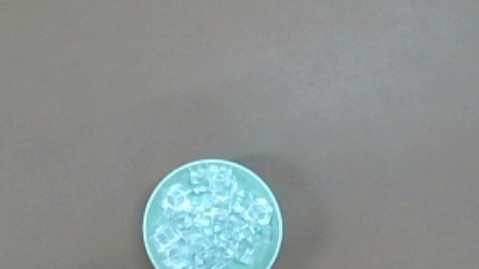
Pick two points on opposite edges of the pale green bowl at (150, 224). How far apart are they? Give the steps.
True size ~ 13.6 cm
Opposite edges: (142, 228), (283, 228)
Apparent size = 283 - 142 = 141 px
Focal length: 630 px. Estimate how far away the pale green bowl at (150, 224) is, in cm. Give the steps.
Distance = focal length * true size / apparent size = 630 * 13.6 / 141 = 60.8 cm
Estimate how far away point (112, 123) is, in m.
0.65
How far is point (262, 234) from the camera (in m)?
0.62
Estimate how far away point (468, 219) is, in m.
0.65
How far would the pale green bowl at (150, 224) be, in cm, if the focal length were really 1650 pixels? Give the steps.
Distance = focal length * true size / apparent size = 1650 * 13.6 / 141 = 159.1 cm
